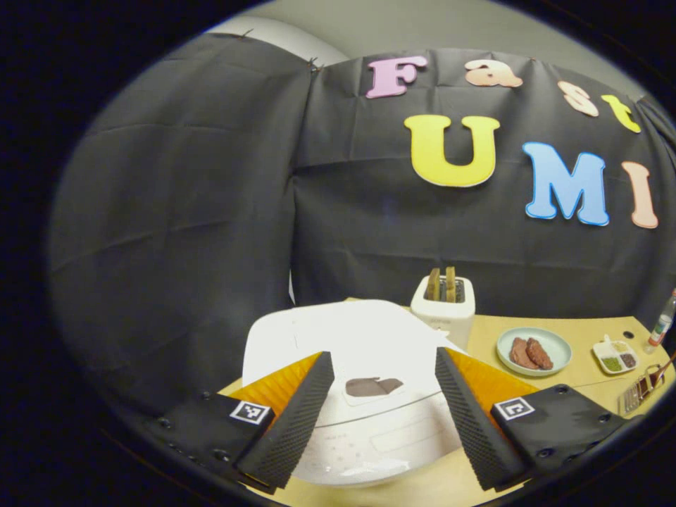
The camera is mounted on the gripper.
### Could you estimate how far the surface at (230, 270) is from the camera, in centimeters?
81.7

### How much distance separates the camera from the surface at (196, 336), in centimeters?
68.4

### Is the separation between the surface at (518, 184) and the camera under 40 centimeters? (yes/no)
No

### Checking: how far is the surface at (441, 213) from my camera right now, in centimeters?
69.3

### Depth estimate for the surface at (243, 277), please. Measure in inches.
34.2

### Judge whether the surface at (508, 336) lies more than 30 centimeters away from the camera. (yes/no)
Yes

